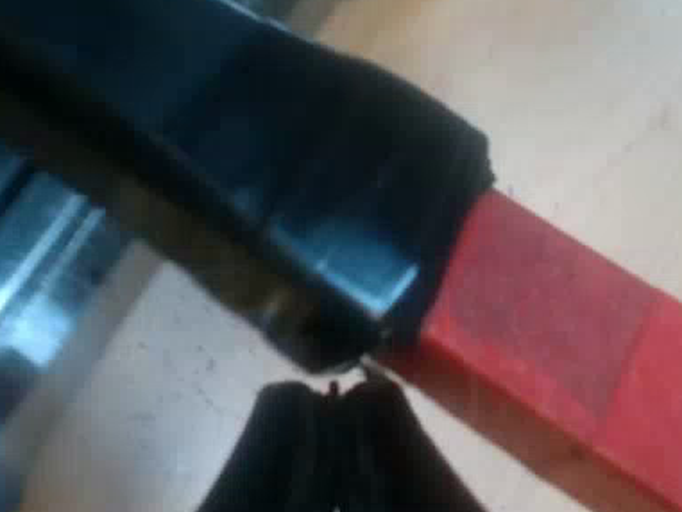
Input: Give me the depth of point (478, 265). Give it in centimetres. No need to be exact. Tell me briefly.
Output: Looks like 11 cm.
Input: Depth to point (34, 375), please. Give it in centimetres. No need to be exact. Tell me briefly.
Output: About 23 cm from the camera.
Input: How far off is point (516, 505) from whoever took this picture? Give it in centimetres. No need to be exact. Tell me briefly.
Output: Roughly 30 cm from the viewpoint.
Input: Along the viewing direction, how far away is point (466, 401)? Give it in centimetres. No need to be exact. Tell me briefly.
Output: 11 cm, roughly.
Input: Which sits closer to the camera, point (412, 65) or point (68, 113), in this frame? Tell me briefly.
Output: Point (68, 113), by the look of it.
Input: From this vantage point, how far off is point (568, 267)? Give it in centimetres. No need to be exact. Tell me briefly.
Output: Roughly 11 cm.
